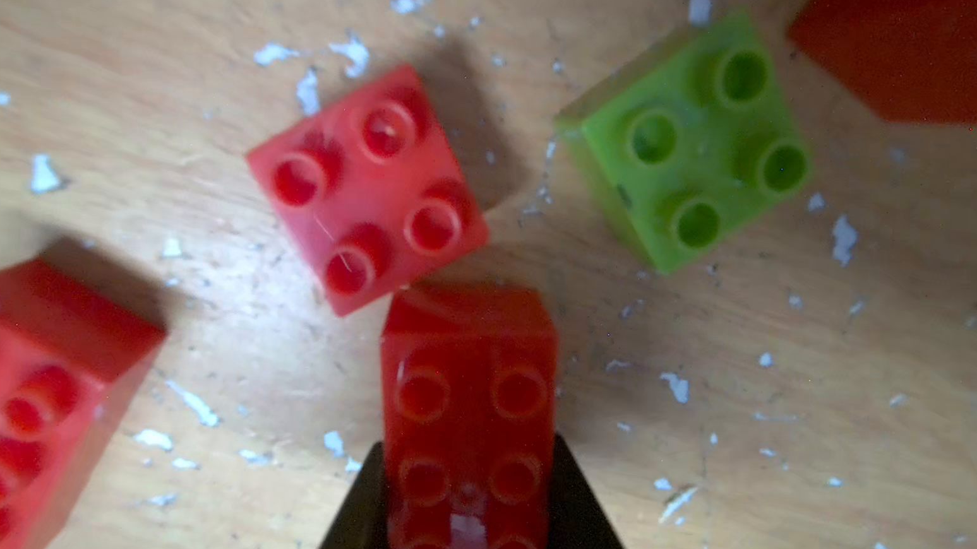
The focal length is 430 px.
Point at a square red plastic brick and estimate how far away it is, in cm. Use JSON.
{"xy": [359, 178], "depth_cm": 7.1}
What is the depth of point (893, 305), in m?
0.103
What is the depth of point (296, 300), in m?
0.096
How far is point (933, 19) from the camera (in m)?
0.064
